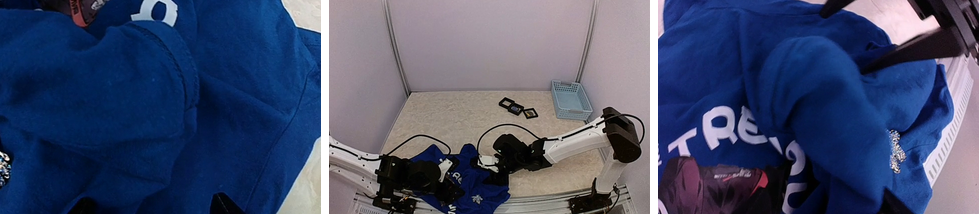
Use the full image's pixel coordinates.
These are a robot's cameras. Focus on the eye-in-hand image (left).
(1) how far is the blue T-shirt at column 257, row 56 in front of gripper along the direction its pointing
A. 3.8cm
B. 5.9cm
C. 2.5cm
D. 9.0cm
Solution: D.
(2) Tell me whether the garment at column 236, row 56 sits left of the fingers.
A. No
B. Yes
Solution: A.
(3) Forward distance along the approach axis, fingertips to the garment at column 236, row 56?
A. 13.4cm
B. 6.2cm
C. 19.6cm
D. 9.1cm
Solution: D.
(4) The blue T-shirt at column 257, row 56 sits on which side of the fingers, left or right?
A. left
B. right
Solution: B.
